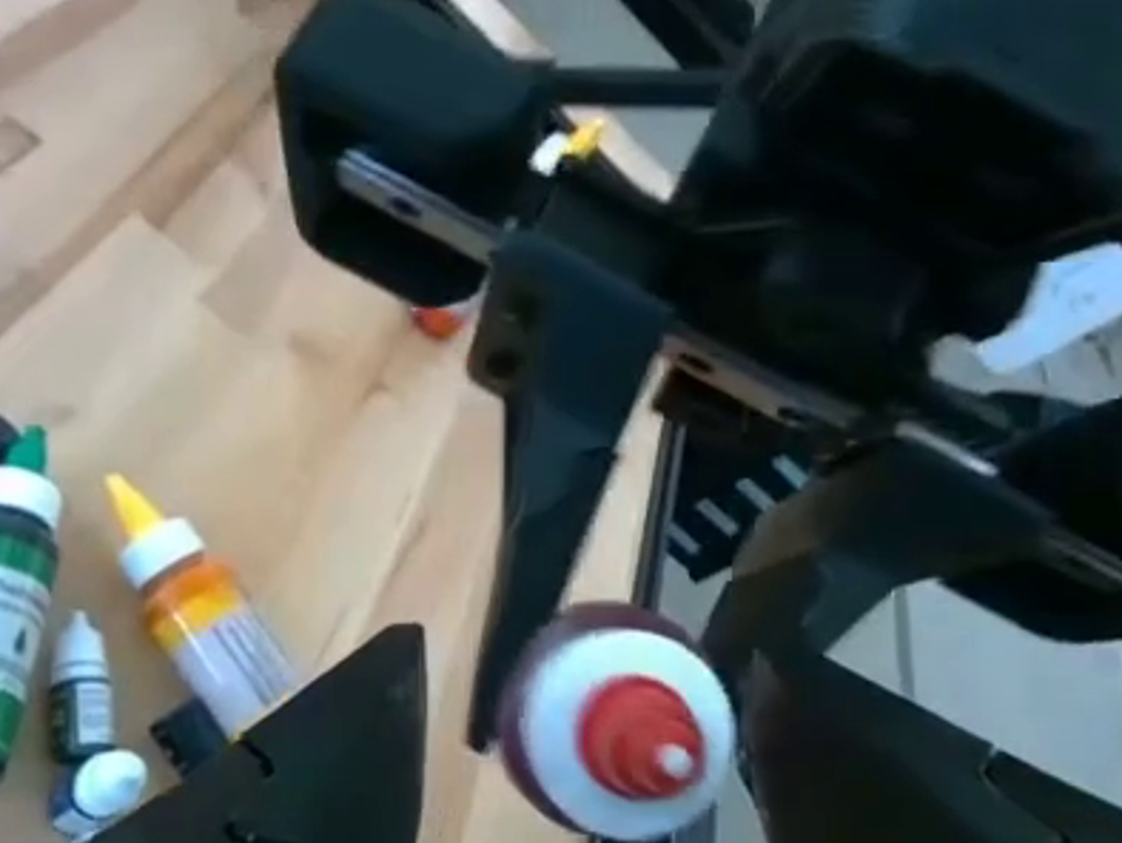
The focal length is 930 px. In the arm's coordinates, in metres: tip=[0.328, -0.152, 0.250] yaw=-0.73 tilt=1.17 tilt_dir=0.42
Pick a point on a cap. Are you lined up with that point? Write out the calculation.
Cap: at (625, 727)
Where the gripper would land if lowered vertically: (530, 703)
Gap right in the image ≈ 0.008 m
Gap up in the image ≈ -0.003 m
Image right, in the arm's axes = (cos(yaw), sin(yaw)) = (cos(-0.73), sin(-0.73)) = (0.745, -0.667)
Image up, in the arm's axes = (-sin(yaw), cos(yaw)) = (0.667, 0.745)
Move = gap right × image right + gap up × image up = 0.008 × (0.745, -0.667) + (-0.003) × (0.667, 0.745) = (0.004, -0.008) m
Goal = tip + move = (0.328, -0.152) + (0.004, -0.008) = (0.332, -0.160) m
Length of the move = √(0.004² + (-0.008)²) = 0.009 m
Lined up (within 0.02 m)? 0.009 < 0.02, so yes
